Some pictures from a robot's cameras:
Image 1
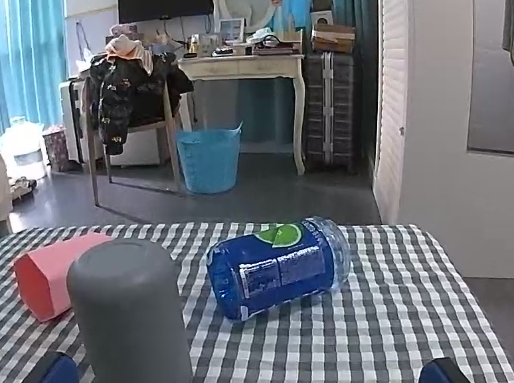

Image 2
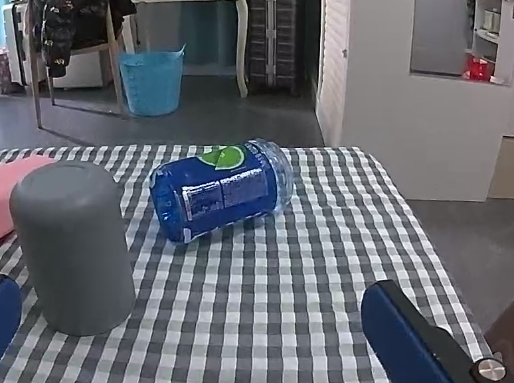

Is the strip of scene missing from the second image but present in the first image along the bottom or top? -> top
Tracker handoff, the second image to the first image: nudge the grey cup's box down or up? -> down
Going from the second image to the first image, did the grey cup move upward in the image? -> no
